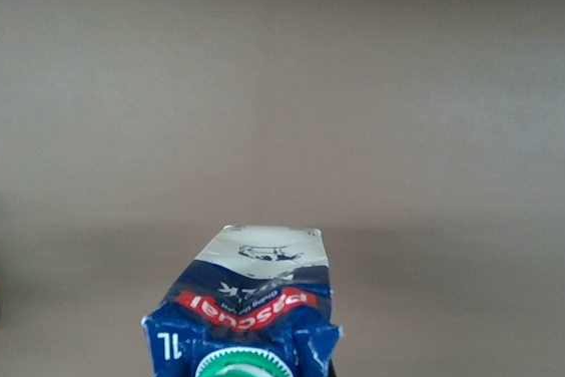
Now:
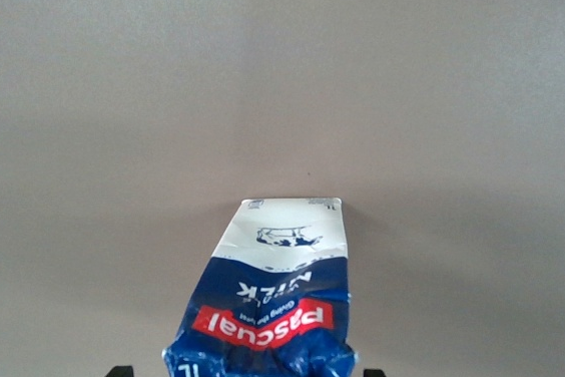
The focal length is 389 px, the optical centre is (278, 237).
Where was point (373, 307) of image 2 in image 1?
[337, 323]
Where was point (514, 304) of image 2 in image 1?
[409, 309]
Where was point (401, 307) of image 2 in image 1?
[351, 320]
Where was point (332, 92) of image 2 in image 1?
[298, 219]
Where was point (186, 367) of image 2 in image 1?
moved
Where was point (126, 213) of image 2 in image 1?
hidden
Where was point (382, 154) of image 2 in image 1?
[327, 244]
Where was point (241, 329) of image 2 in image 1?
moved
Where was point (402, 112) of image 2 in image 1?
[332, 224]
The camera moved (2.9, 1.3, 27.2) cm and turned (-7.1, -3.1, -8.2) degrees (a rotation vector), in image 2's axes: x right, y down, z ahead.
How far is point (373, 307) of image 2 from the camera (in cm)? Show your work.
Same point in image 1: (337, 323)
Lens distortion: small
With the camera's turn undone = (337, 323) rotated by (7.1, 3.1, 8.2) degrees = (348, 283)
Parallax in x = 348 - 373 = -25 px
Pixels from centre = 348 - 278 = 70 px
Depth = (focal length * move right - pixels from centre * move ahead) / parallax = (389 * 2.9 - 70 * 27.2) / (-25) = (1128.1 - 1904) / (-25) = -775.9 / (-25) = 31.0 cm
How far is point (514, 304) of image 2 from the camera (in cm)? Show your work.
Same point in image 1: (409, 309)
Lens distortion: small
With the camera's turn undone = (409, 309) rotated by (7.1, 3.1, 8.2) degrees = (422, 280)
Parallax in x = 422 - 514 = -92 px
Pixels from centre = 422 - 278 = 144 px
Depth = (focal length * move right - pixels from centre * move ahead) / parallax = (389 * 2.9 - 144 * 27.2) / (-92) = (1128.1 - 3916.8) / (-92) = -2788.7 / (-92) = 30.3 cm
